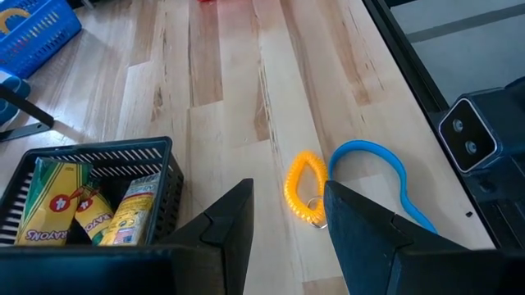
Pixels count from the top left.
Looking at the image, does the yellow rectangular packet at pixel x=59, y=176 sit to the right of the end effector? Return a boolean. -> False
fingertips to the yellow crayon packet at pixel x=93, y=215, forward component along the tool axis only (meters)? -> Something like 0.095 meters.
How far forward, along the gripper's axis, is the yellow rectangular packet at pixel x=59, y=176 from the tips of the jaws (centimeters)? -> 10.0 centimeters or so.
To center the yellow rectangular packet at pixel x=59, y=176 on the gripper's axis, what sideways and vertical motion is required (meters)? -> Move the gripper 0.180 meters to the left and 0.040 meters down.
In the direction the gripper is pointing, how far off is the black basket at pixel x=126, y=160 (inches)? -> Around 4.9 inches to go.
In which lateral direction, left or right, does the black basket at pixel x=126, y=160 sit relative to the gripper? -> It's left for the black basket at pixel x=126, y=160.
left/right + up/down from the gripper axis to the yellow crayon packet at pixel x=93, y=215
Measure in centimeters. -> Aligning the claw with the yellow crayon packet at pixel x=93, y=215 in the gripper's own frame takes 15.6 centimeters to the left and 7.5 centimeters down.
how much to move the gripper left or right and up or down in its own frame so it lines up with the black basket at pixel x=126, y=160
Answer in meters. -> To center the black basket at pixel x=126, y=160 on the tool axis, the gripper moves 0.135 meters to the left and 0.035 meters down.
